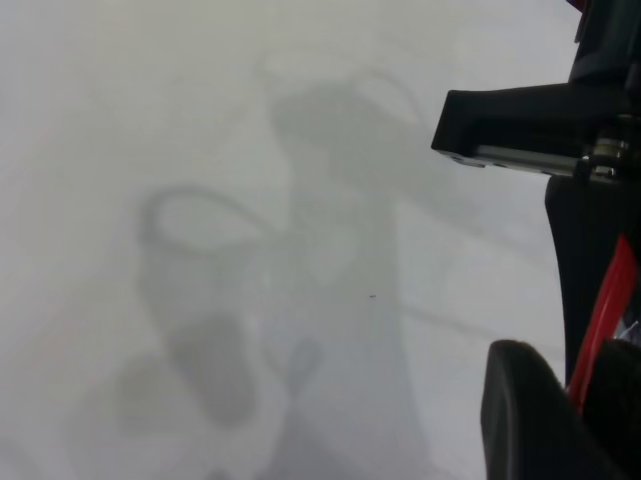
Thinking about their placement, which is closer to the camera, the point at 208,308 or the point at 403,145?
the point at 208,308

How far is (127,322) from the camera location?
22.2cm

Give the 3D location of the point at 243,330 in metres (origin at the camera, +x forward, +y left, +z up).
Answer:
(0.239, 0.033, -0.033)

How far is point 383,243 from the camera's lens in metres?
0.292

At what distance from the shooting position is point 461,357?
279 millimetres

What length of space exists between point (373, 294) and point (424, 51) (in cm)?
18.7

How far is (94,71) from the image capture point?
272 millimetres

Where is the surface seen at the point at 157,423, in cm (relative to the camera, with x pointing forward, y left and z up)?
(21.0, 5.8, -6.0)

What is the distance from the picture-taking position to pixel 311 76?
1.077 ft

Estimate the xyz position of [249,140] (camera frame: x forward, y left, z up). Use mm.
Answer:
(286, 36, 50)

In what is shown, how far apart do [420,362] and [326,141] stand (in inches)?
4.68

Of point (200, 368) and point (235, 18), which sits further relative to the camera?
point (235, 18)

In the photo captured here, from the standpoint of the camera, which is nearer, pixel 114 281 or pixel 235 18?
pixel 114 281

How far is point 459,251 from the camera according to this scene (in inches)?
12.29

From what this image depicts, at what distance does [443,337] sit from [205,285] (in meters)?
0.111

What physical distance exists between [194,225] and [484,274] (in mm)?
148

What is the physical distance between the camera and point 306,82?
1.061ft

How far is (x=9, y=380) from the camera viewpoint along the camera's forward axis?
199 millimetres

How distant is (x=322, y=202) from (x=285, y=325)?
6.8cm

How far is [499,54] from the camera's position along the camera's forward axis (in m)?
0.425

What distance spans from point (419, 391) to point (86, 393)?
0.132 m
